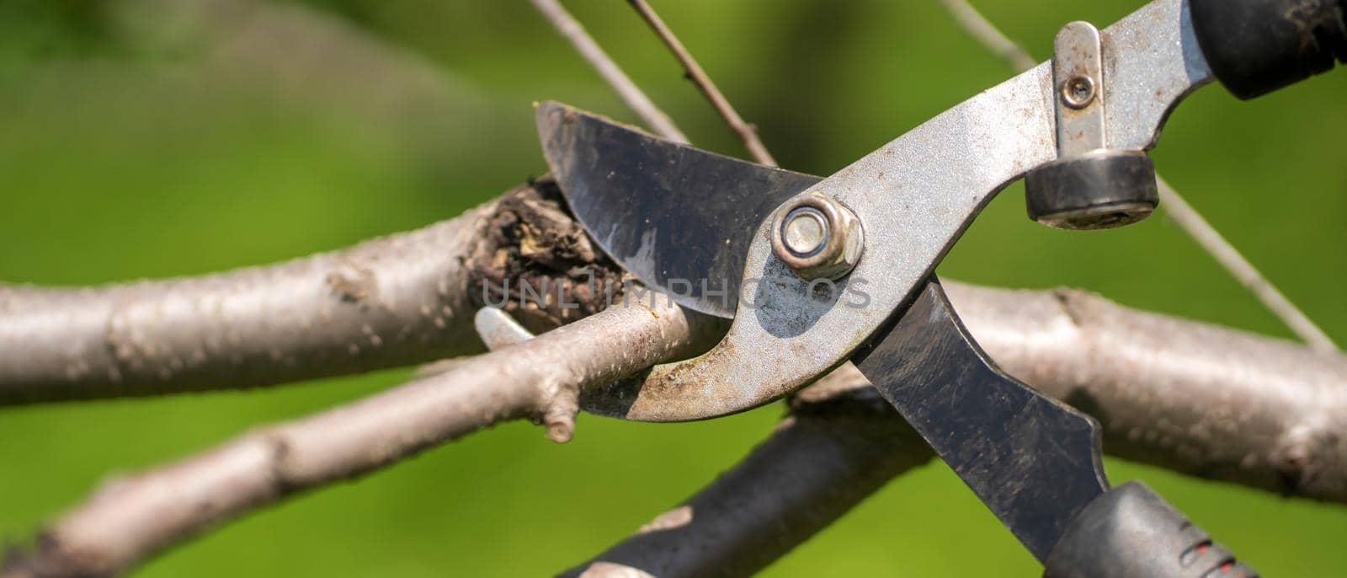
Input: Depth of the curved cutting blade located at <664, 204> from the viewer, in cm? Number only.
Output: 34.4
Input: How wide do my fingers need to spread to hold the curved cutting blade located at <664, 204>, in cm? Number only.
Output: 2.8
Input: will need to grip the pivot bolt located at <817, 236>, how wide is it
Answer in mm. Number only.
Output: 18
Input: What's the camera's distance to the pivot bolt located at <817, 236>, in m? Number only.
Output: 0.322
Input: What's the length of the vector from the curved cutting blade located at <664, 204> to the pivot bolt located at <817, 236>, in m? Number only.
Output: 0.038
